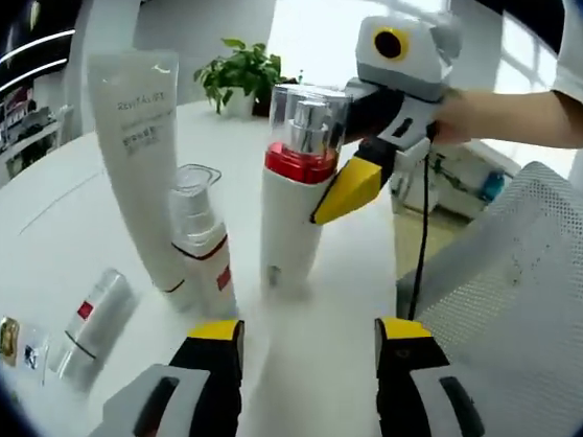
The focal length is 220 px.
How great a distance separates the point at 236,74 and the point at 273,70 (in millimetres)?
144

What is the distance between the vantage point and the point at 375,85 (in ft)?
0.516

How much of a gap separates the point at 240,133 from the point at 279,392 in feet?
2.117

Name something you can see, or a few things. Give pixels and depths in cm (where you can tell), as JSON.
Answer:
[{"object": "small white bottle", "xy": [95, 319]}, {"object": "white table", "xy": [53, 230]}, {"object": "smaller clear-capped pump bottle", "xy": [201, 243]}, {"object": "potted plant", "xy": [243, 73], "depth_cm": 68.2}, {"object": "tall white tube", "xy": [137, 162], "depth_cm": 9.1}, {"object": "white pump bottle", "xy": [292, 214], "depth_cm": 13.5}]

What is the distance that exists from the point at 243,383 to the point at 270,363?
0.087 ft

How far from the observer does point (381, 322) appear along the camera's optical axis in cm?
9.5

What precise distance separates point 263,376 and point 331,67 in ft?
7.825

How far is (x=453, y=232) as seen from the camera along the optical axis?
1758mm

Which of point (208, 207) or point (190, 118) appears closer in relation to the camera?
point (208, 207)

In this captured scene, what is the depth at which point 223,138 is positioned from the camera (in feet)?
1.860

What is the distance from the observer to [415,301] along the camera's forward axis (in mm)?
192

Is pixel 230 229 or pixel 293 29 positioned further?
pixel 293 29

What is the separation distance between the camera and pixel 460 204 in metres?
1.909

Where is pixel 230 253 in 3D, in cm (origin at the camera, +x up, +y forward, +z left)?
(-3.7, 23.0, 6.6)

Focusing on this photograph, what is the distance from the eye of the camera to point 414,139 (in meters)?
0.124

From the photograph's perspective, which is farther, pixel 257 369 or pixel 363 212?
pixel 363 212

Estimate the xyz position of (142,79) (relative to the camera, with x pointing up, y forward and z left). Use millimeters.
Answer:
(68, 75, 76)

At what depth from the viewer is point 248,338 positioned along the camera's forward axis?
0.514 feet
